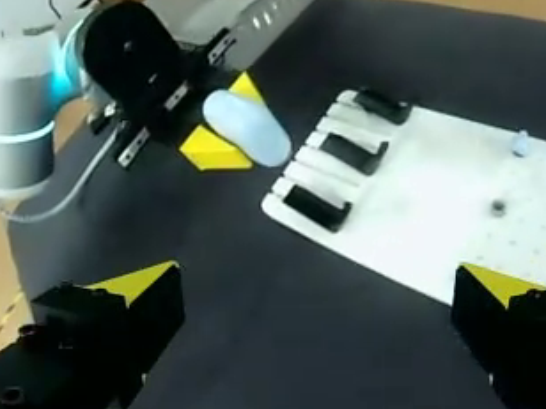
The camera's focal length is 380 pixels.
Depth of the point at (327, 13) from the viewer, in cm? About 49.3 cm
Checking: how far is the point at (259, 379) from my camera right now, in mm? About 286 mm
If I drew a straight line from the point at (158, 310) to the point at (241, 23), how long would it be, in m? About 0.440 m
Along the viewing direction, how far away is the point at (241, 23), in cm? About 45.3 cm
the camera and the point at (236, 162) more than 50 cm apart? No
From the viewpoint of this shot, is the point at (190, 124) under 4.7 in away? No
